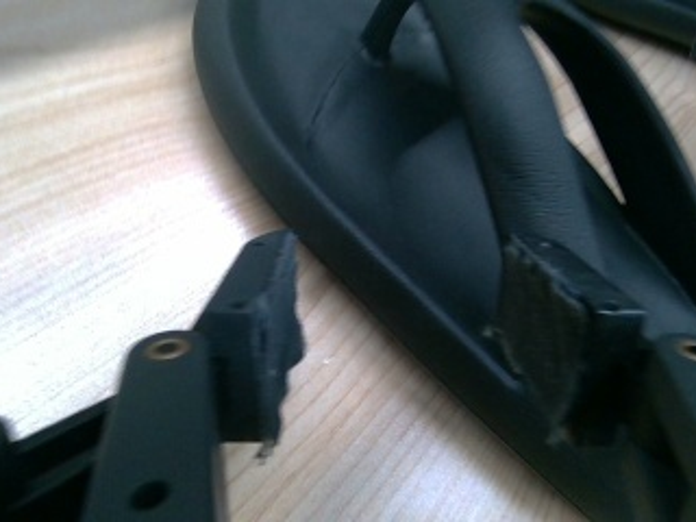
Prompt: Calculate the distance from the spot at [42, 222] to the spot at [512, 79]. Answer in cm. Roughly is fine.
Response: Approx. 13 cm.

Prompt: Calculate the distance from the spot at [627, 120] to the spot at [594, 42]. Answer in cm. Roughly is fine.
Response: Approx. 3 cm.

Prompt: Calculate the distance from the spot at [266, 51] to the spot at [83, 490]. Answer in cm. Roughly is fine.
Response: Approx. 13 cm.

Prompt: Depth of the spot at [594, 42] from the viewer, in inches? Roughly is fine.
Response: Approx. 6 in.

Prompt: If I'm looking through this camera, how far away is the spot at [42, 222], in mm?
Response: Approx. 124 mm.

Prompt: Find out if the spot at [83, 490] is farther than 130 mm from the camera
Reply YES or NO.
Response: NO.

